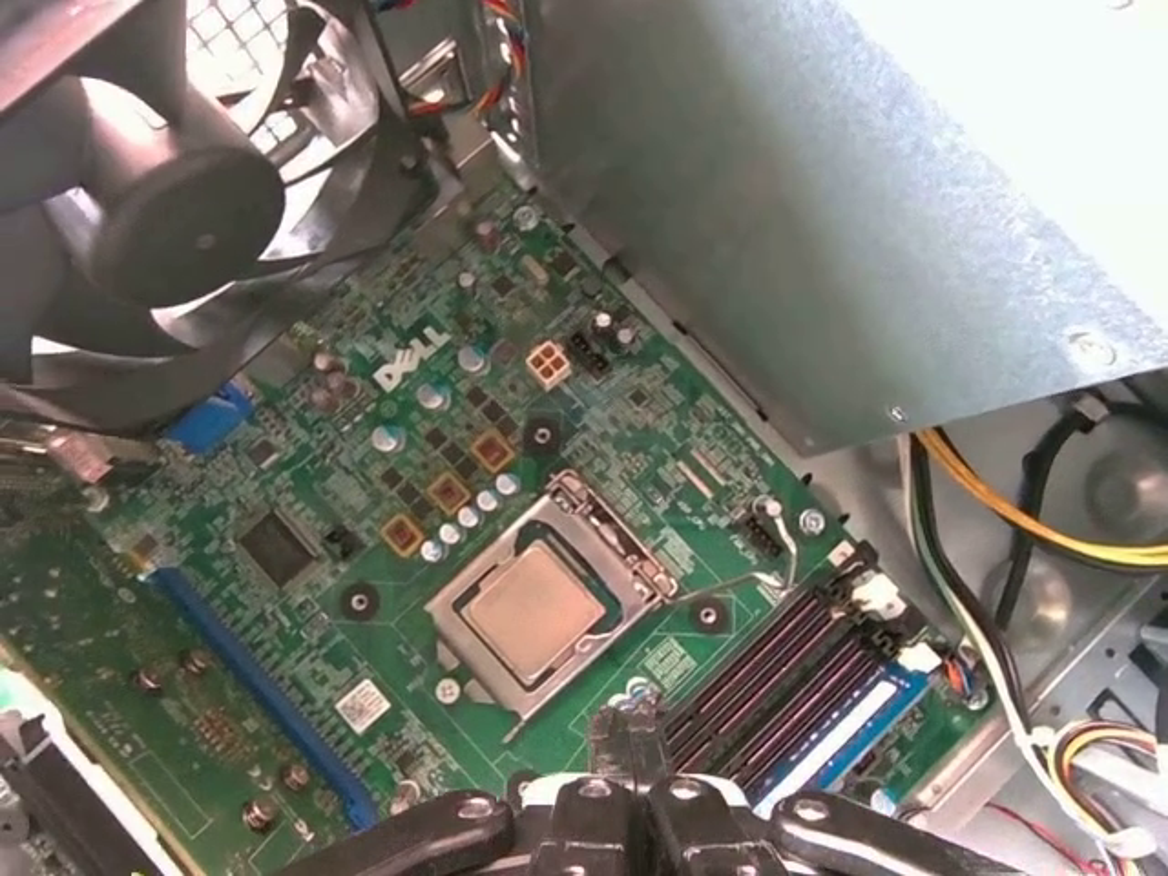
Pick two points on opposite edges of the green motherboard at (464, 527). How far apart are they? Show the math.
True size ~ 18.3 cm
Edges: (125, 783), (688, 359)
Size in pixels = sqrt((688 - 125)**2 + (783 - 359)**2) = 705 px
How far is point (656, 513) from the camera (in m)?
0.227
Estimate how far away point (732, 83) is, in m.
0.124
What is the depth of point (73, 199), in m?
0.116
